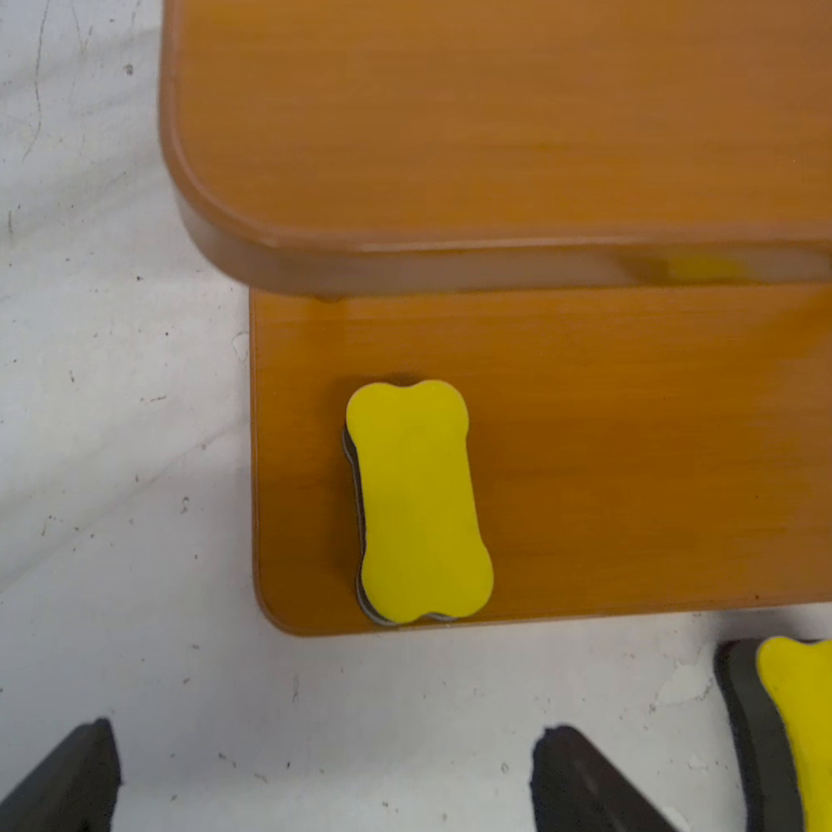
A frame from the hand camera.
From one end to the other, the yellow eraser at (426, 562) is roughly 68 mm.
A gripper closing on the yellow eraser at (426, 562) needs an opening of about 36 mm.
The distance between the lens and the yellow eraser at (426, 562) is 170 mm.
